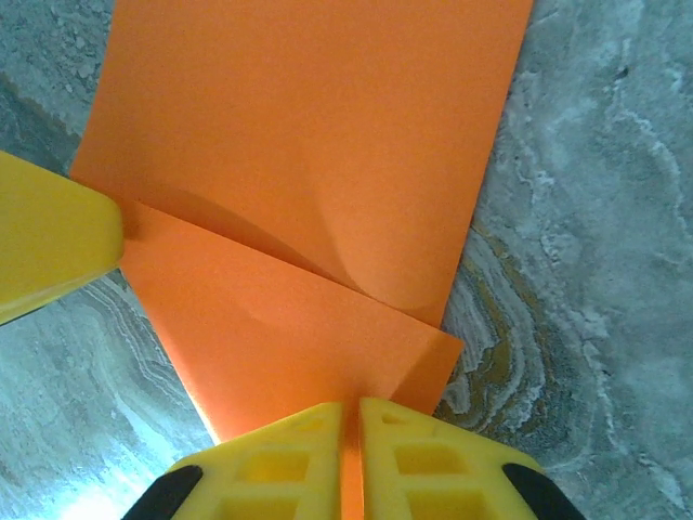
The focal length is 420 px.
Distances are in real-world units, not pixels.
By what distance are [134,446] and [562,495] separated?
13.2cm

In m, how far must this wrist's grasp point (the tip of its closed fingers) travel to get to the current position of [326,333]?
0.02

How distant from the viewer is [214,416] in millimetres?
113

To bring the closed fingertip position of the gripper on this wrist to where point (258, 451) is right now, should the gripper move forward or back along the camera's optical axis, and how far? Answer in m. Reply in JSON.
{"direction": "back", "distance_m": 0.023}

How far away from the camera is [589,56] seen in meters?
0.07

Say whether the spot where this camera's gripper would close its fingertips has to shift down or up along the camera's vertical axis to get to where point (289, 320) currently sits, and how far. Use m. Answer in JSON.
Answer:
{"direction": "up", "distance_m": 0.021}

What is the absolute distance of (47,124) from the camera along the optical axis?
0.13m

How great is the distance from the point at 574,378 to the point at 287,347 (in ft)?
0.20

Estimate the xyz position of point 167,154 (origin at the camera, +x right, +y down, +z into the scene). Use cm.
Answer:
(-4.6, -2.7, 10.7)

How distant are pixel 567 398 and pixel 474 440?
2.6 centimetres

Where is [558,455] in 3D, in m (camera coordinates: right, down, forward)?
(0.043, 0.040, 0.086)

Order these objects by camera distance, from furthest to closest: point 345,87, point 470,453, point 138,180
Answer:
1. point 138,180
2. point 345,87
3. point 470,453

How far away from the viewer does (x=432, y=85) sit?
8.3 cm

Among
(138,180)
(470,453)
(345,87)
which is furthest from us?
(138,180)

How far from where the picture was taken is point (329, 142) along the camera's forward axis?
0.304 feet

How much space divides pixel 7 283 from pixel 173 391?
0.211 feet

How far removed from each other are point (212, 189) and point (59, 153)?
6.4cm

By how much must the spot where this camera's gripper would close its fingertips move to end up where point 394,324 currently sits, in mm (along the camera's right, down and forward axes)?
(9, -21, -1)

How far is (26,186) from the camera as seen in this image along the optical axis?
7.8 centimetres

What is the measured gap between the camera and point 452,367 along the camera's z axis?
9.1 cm

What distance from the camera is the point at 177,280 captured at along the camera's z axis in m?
0.11

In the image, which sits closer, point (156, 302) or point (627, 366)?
point (627, 366)

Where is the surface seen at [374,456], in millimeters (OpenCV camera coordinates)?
(4, 31, 67)

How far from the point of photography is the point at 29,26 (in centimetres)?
12.6

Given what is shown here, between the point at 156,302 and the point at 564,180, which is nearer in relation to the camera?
the point at 564,180

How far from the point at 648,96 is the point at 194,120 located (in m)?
0.10

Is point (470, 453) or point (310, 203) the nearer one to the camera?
point (470, 453)
